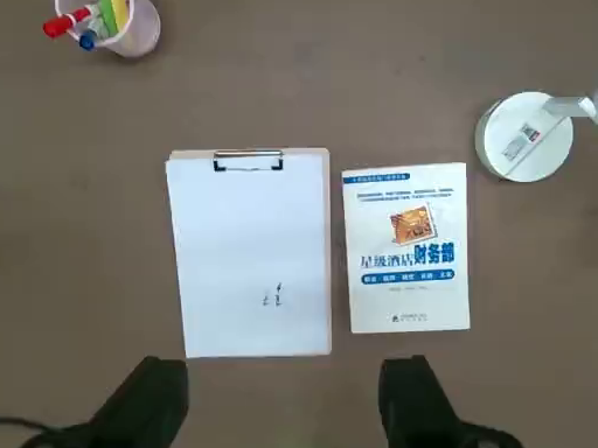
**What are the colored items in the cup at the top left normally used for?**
Writing or drawing

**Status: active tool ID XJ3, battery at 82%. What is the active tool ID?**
XJ3

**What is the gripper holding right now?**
Nothing

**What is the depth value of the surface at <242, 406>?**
0.711 metres

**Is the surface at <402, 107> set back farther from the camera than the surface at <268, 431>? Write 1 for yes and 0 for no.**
0

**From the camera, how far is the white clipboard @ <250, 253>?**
0.656 metres

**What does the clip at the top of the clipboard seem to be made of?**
It seems to be made of shiny metal.

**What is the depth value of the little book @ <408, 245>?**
0.634 metres

